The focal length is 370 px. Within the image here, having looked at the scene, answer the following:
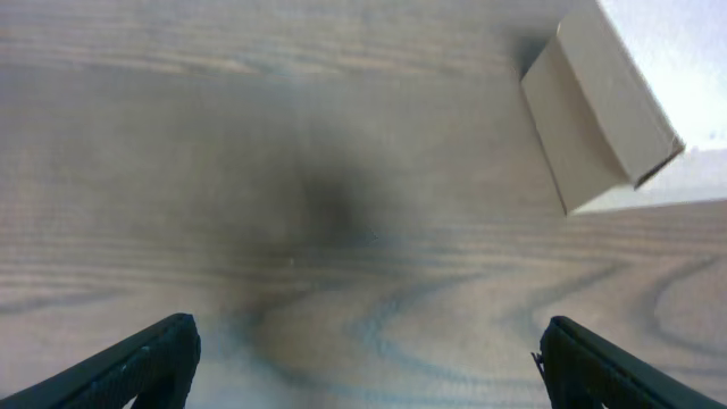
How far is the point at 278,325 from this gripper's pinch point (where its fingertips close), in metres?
0.161

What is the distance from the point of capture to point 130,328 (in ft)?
0.751

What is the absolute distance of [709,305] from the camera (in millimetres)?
278

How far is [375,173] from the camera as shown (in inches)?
11.41

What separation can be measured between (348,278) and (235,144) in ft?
0.444

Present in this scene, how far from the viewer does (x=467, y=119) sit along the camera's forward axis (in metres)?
0.319

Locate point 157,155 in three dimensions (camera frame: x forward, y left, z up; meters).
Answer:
(0.276, 0.157, 0.038)

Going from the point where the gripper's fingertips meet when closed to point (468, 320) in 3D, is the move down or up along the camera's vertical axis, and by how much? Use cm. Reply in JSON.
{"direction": "down", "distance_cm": 4.6}

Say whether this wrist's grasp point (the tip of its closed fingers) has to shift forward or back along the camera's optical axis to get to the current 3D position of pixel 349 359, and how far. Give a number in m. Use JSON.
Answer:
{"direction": "forward", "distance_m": 0.141}

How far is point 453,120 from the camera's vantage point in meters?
0.317

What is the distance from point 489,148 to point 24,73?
14.95 inches

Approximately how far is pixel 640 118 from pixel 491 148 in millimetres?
110

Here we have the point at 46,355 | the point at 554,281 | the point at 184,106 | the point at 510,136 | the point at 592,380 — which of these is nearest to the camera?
the point at 592,380

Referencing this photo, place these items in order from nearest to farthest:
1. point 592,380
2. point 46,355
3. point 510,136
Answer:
point 592,380 < point 46,355 < point 510,136

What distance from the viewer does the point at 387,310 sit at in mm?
250

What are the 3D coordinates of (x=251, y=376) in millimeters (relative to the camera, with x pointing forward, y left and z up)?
(226, 71, -106)

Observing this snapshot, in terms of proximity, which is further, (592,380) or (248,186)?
(248,186)

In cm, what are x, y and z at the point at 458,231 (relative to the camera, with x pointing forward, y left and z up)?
(27.9, -7.0, -2.0)

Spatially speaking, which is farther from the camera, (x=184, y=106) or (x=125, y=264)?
(x=184, y=106)

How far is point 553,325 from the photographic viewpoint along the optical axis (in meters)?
0.088

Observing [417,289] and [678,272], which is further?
[678,272]

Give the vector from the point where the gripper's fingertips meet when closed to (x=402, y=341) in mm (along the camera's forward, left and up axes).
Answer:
(149, -25, -57)

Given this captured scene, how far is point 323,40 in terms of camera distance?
13.25 inches

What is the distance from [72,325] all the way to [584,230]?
36.5cm

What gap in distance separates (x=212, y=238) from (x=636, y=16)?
0.317 m

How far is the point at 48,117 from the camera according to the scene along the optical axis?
278mm
